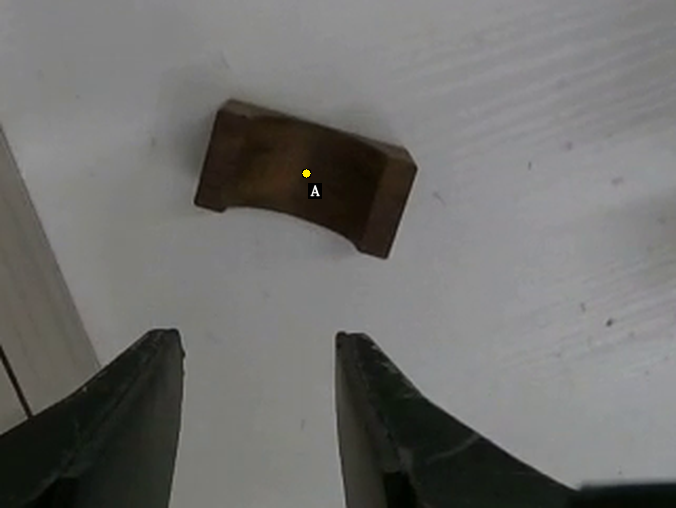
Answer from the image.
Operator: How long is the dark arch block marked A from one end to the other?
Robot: ~2.3 in.
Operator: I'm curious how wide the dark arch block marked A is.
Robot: ~1.2 in.
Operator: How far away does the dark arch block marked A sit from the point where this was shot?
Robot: ~10.1 in.
